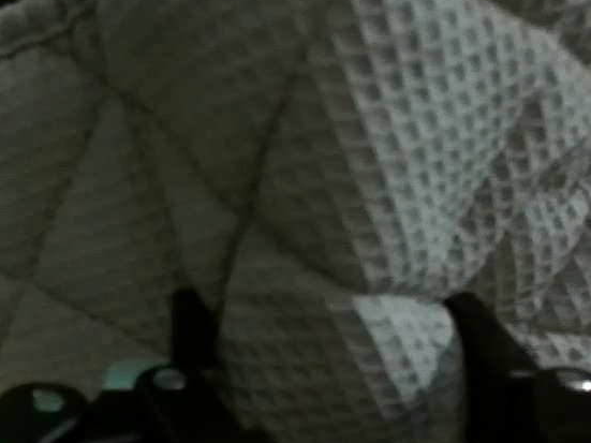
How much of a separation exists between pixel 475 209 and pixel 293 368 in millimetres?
45

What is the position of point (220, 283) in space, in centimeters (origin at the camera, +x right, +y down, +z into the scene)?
(-1.4, 1.1, 14.4)

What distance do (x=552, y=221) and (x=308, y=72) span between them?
2.65 inches

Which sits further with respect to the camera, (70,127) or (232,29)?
(70,127)

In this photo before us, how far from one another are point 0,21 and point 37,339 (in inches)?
2.57

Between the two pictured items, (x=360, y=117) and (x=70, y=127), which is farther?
(x=70, y=127)

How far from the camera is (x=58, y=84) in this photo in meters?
0.146

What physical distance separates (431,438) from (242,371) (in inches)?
1.44

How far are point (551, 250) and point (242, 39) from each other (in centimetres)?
8.0

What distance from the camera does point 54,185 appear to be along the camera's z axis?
15.2 centimetres

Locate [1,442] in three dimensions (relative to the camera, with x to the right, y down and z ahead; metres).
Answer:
(-0.040, 0.030, 0.101)

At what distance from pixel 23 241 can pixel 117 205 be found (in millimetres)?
23

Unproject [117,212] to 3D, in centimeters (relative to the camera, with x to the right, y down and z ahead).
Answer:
(-3.5, -0.2, 15.0)

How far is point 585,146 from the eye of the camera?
157mm

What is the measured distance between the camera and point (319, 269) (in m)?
0.137

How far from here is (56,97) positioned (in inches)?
5.77

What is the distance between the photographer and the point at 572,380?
0.436 ft

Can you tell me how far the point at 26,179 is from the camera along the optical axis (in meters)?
0.151

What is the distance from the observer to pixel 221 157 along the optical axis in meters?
0.136

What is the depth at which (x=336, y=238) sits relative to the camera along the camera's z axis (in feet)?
0.438

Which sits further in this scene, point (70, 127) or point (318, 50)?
point (70, 127)
